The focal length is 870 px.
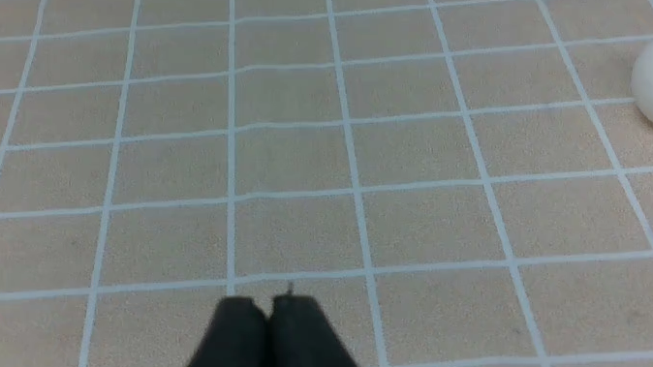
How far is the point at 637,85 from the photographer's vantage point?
343mm

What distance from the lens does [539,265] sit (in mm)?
306

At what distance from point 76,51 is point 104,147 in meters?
0.072

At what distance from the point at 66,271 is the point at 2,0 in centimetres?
19.3

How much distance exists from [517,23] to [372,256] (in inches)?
6.06

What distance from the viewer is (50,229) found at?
1.059 feet

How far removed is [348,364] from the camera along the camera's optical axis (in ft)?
0.317

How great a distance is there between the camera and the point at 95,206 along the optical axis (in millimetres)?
330

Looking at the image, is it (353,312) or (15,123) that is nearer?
(353,312)

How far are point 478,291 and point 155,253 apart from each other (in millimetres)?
113

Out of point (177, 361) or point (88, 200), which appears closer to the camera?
point (177, 361)

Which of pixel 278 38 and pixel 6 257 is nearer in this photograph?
pixel 6 257

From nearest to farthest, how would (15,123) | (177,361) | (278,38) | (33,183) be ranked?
1. (177,361)
2. (33,183)
3. (15,123)
4. (278,38)

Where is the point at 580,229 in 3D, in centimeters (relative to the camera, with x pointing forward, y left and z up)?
(31.7, -8.8, -1.6)

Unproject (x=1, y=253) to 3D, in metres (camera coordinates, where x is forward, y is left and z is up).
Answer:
(0.314, 0.119, -0.026)

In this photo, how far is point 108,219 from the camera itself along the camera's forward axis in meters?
0.325

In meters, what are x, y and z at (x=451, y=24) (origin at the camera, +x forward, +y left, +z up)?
(0.406, -0.057, 0.073)

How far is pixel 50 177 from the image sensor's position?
34.2 cm

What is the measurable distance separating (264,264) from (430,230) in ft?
0.198

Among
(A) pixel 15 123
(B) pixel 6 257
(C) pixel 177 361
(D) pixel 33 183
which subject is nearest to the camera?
(C) pixel 177 361

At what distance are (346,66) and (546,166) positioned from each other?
0.324ft

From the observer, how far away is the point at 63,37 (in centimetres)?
41.1

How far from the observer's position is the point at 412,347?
0.283 metres
